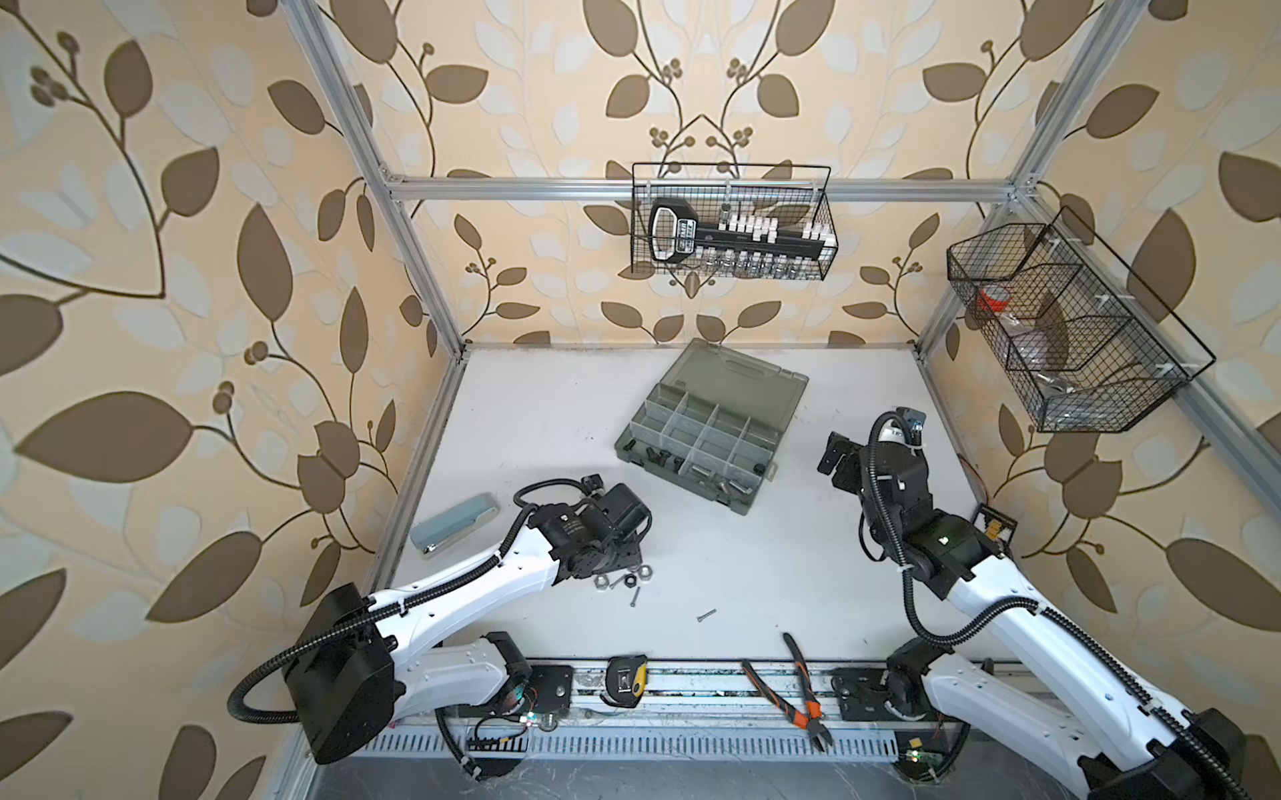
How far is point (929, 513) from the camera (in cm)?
58.1
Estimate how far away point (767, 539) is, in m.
0.921
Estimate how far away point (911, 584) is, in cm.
53.0
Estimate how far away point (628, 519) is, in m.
0.640
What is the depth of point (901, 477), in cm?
54.5
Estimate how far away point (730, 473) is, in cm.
98.2
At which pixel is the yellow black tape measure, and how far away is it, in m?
(623, 672), 0.747 m
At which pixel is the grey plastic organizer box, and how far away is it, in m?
(712, 423), 1.069 m
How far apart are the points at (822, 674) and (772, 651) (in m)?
0.085
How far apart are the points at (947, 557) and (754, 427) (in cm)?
54.6
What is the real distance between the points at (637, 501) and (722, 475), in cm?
38.2
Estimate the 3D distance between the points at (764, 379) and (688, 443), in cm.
30.9
